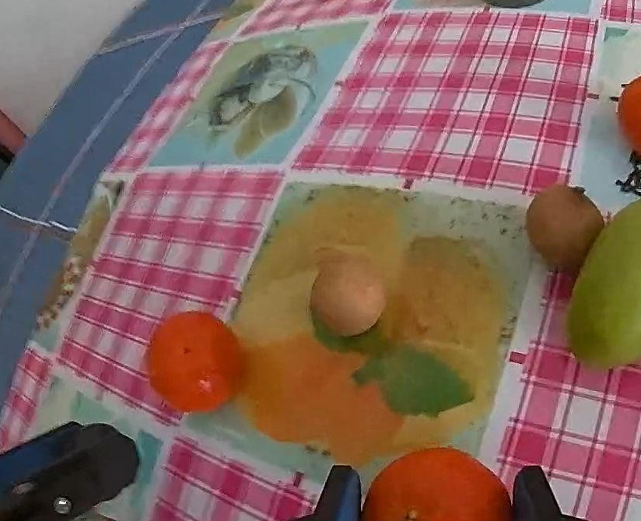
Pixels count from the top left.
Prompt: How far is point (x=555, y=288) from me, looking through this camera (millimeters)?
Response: 142 mm

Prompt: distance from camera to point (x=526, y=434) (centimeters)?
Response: 12.4 cm

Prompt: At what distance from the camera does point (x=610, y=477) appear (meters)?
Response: 0.106 m

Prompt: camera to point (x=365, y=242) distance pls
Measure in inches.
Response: 7.2 in

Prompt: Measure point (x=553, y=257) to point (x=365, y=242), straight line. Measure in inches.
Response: 2.9 in

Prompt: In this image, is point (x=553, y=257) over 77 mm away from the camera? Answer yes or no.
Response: Yes

